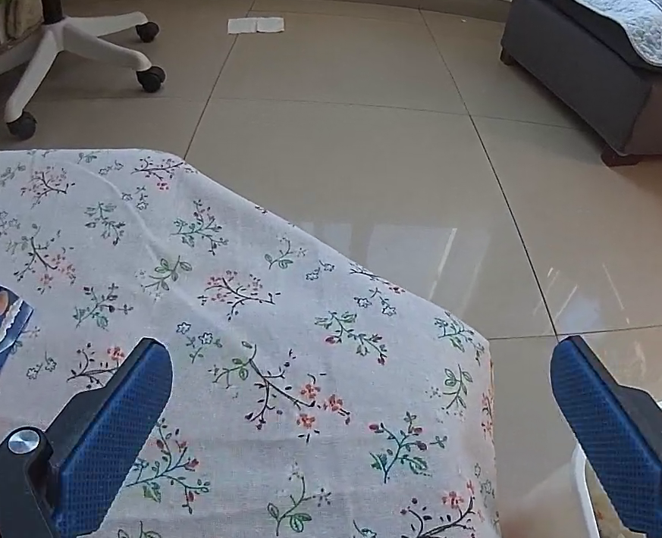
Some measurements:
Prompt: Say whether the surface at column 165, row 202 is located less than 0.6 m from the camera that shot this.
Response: Yes.

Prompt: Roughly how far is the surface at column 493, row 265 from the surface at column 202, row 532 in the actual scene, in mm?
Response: 601 mm.

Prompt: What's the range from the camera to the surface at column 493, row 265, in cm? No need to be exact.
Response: 70 cm.

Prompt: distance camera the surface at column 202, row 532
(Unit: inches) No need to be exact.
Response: 8 in.

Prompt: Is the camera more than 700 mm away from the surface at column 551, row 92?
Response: Yes.

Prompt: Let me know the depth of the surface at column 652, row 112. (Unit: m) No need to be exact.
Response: 0.78 m.

